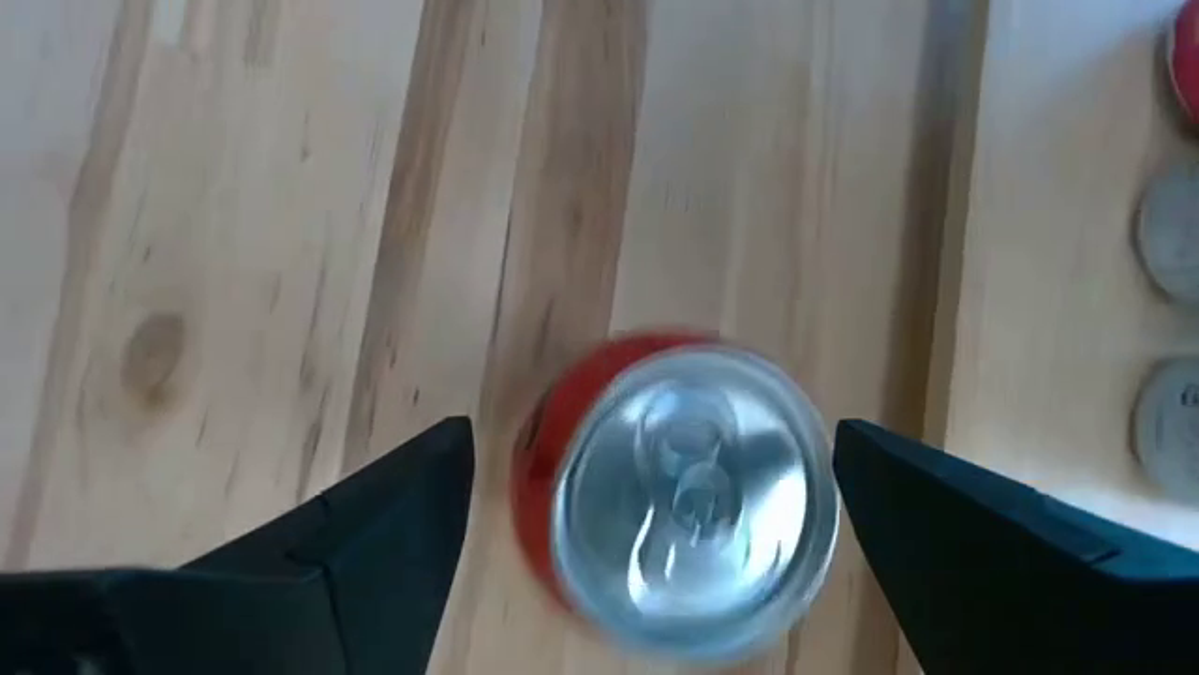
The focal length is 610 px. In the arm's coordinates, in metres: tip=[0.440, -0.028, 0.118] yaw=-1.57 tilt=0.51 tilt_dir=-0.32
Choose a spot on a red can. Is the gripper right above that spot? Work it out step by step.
Red can: pixel (684, 497)
Going straight down, the gripper lands at: (671, 440)
Offset right in the image ≈ 0.003 m
Offset up in the image ≈ -0.011 m
Image right, in the arm's axes = (cos(yaw), sin(yaw)) = (cos(-1.57), sin(-1.57)) = (0.001, -1.000)
Image up, in the arm's axes = (-sin(yaw), cos(yaw)) = (1.000, 0.001)
Move = offset right × image right + offset up × image up = 0.003 × (0.001, -1.000) + (-0.011) × (1.000, 0.001) = (-0.011, -0.003) m
New position = tip + move = (0.440, -0.028) + (-0.011, -0.003) = (0.429, -0.031) m
Length of the move = √((-0.011)² + (-0.003)²) = 0.011 m
Lined up (within 0.02 m)? 0.011 < 0.02, so yes
